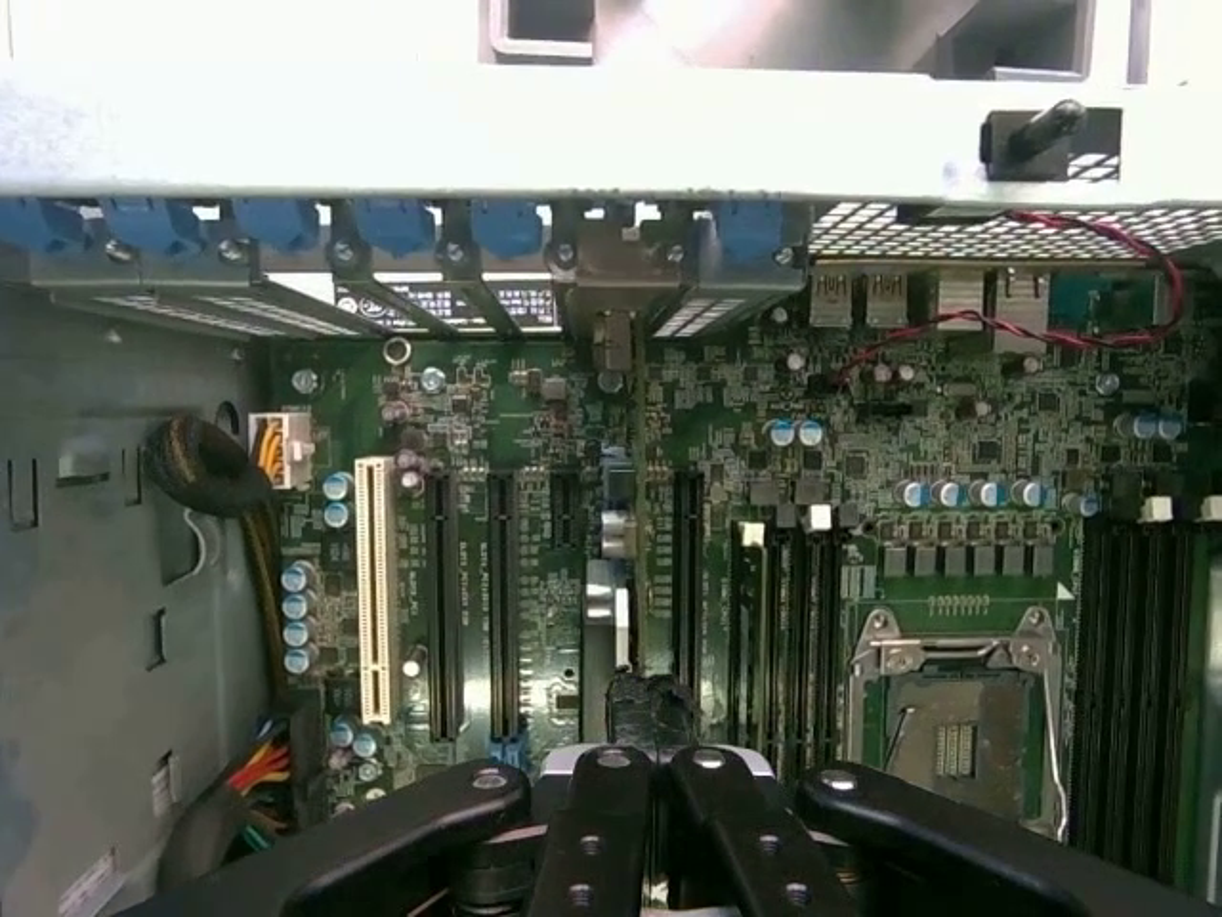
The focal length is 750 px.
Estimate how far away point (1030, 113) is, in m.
0.101
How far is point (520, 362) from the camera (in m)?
0.248
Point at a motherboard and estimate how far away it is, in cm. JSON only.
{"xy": [867, 558], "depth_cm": 25.7}
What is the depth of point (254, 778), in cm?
21.6
